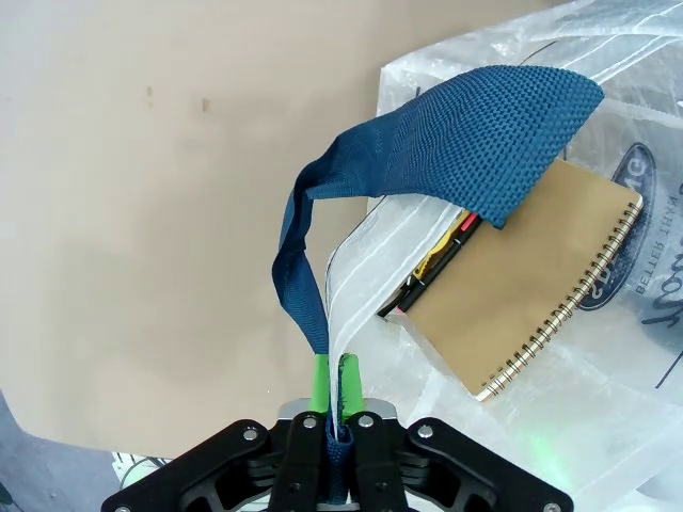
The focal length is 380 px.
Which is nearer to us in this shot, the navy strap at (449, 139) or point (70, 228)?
navy strap at (449, 139)

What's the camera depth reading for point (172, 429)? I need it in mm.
411

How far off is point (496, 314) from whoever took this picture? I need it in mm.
187

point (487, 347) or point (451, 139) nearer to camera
point (451, 139)

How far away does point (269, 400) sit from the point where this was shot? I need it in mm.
415

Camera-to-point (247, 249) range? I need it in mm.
362

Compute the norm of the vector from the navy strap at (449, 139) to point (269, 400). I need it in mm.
378

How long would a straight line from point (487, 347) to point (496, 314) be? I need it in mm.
18

